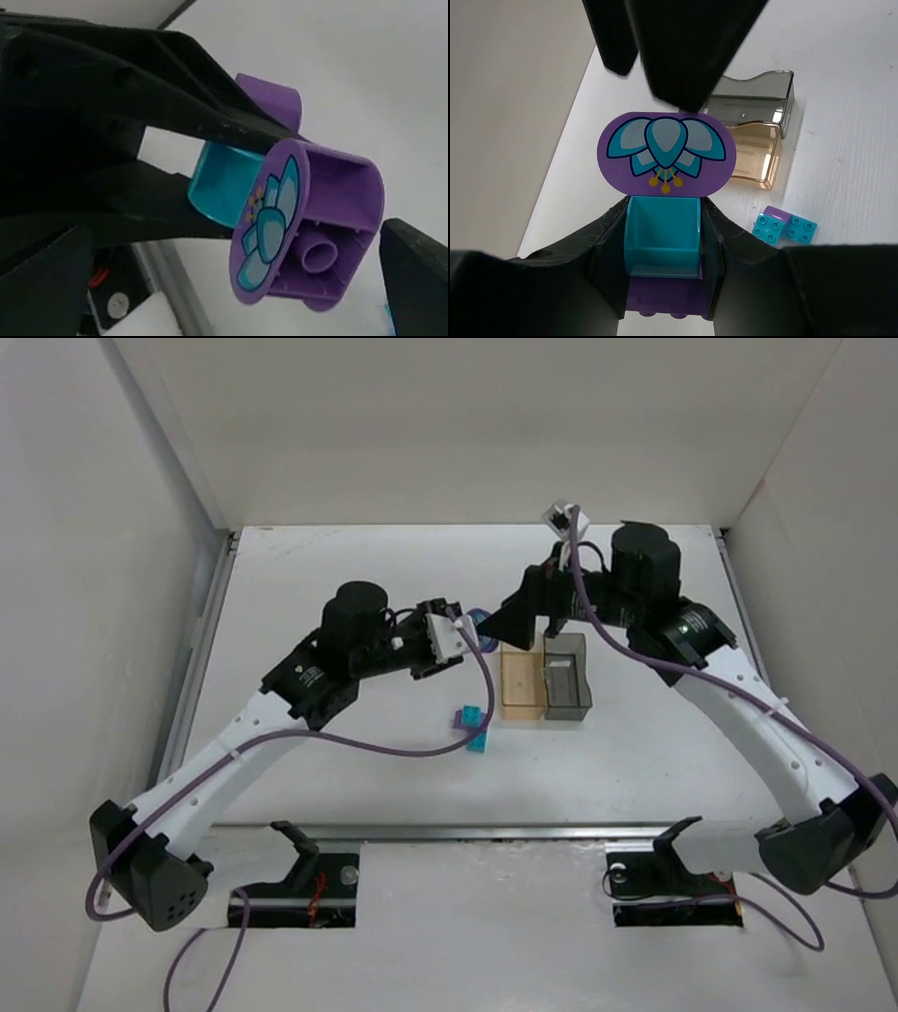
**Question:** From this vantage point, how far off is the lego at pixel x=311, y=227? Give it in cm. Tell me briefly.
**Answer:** Approximately 18 centimetres.

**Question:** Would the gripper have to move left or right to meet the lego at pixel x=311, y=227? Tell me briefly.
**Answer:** The lego at pixel x=311, y=227? right.

